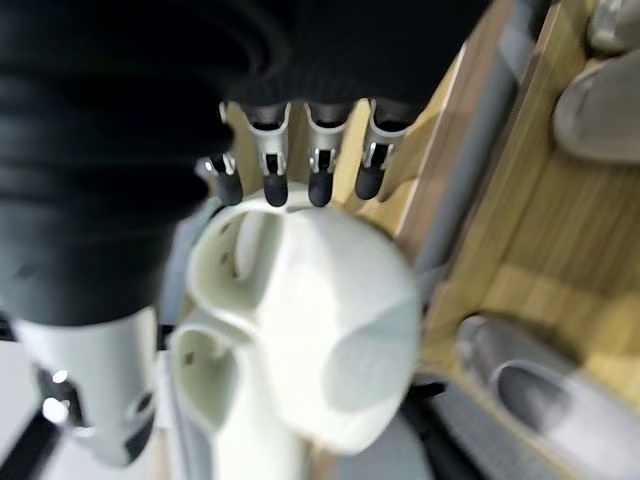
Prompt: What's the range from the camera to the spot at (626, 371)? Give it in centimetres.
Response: I'd estimate 32.0cm.

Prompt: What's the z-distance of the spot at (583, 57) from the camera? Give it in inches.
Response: Its depth is about 13.8in.

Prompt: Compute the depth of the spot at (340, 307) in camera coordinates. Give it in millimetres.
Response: Roughly 174mm.

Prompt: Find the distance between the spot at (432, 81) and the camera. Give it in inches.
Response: That's 2.8in.

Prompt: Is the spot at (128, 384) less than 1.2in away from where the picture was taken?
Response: No.

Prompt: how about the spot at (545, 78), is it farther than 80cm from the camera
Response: No.

